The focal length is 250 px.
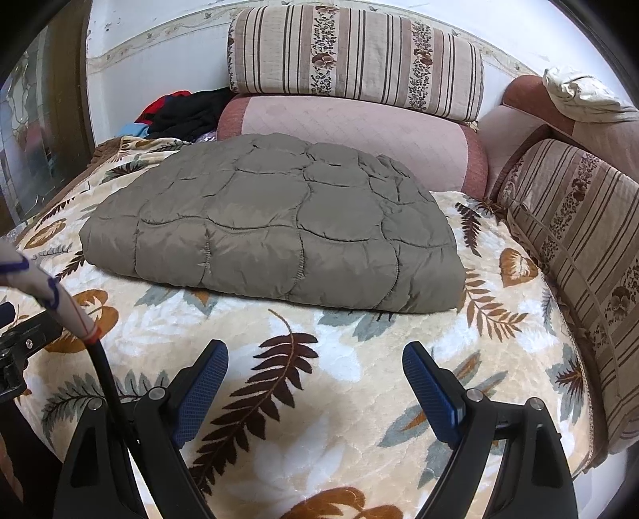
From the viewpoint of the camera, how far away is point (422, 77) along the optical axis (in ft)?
1.538

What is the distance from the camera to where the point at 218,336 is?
0.243 m

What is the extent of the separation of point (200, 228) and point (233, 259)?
49mm

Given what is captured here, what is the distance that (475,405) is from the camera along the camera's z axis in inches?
2.43

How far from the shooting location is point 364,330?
273 mm

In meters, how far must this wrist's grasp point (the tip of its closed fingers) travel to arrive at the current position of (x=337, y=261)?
0.120

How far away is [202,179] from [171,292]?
149 millimetres

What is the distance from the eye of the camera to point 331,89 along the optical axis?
20.42 inches

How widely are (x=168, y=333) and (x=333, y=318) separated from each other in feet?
0.629

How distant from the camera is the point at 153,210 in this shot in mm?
235

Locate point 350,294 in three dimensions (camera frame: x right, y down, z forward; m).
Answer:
(0.036, 0.020, 0.252)

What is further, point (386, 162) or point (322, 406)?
point (386, 162)

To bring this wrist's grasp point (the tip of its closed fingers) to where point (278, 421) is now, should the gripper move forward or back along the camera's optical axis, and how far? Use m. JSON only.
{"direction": "forward", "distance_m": 0.057}

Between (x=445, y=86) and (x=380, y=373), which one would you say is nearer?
(x=380, y=373)

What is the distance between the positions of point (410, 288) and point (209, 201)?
238 millimetres

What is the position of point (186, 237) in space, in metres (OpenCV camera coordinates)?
(-0.133, -0.039, 0.226)

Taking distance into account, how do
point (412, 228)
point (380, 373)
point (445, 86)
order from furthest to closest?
point (445, 86) > point (412, 228) > point (380, 373)

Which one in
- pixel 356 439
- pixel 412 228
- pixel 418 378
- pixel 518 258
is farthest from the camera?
pixel 518 258

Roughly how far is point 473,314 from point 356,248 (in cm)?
20.8

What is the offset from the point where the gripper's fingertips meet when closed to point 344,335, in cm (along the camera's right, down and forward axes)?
(3.0, 3.0, 13.6)

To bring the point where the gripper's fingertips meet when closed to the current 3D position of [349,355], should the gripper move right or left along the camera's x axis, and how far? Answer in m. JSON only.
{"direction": "right", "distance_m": 0.034}

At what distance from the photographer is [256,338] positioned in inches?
9.78

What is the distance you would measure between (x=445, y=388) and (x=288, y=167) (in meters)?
0.315

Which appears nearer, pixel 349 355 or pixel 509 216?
pixel 349 355

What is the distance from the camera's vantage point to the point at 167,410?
0.060 m

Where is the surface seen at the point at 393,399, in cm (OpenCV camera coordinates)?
(7.7, 12.2, 21.1)

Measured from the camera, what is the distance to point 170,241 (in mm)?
225
